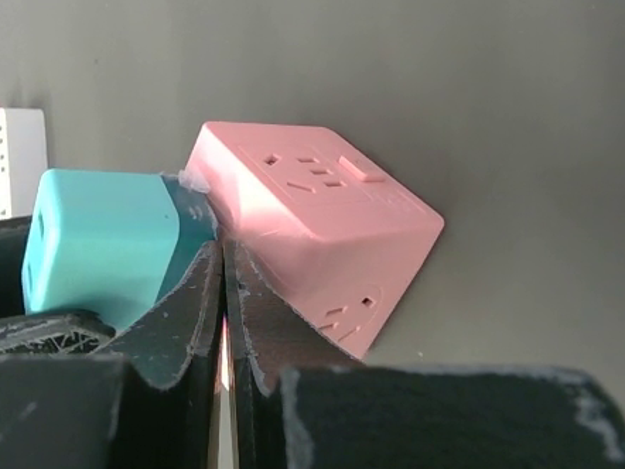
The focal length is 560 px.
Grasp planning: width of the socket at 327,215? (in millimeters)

81 mm

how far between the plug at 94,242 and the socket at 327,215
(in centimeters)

6.0 cm

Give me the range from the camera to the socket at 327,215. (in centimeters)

14.7 cm

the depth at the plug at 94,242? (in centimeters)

13.6 cm

